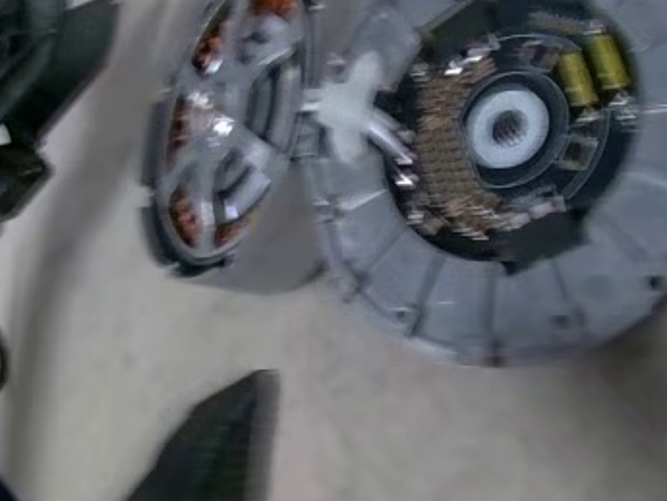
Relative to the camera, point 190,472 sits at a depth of 8.0 centimeters.
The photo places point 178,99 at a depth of 20.6 centimeters.
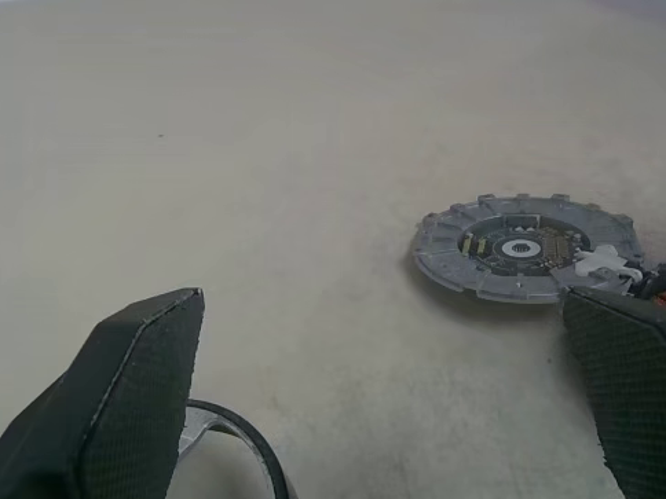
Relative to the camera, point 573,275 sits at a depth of 20.0 centimeters.
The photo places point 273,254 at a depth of 24.4 centimeters.
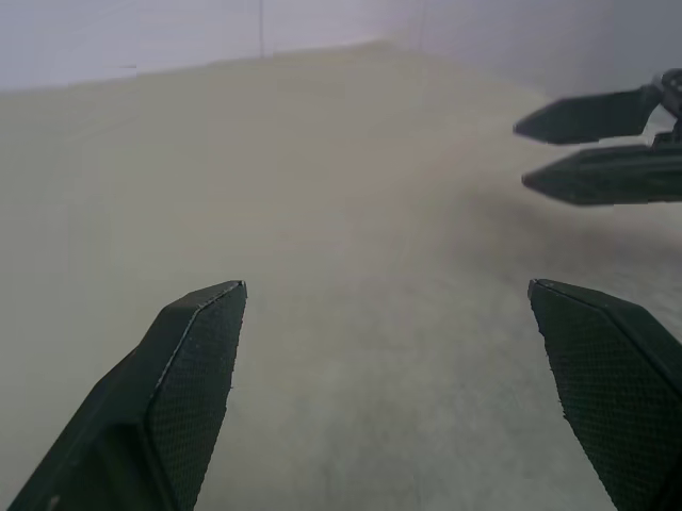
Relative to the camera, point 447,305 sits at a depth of 21.9 centimeters.
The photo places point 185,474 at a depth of 6.7 centimeters.
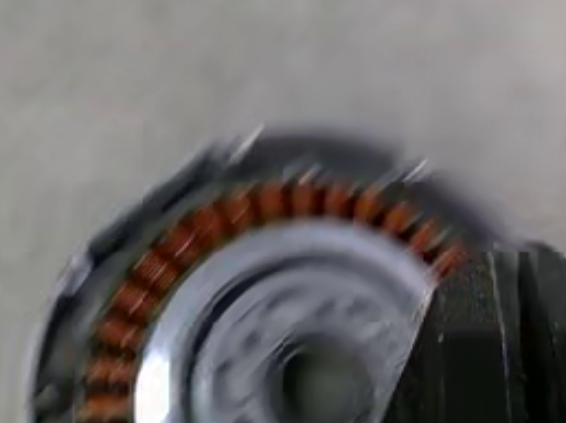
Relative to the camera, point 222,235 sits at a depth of 15.0 centimeters.
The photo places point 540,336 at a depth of 7.7 centimeters.
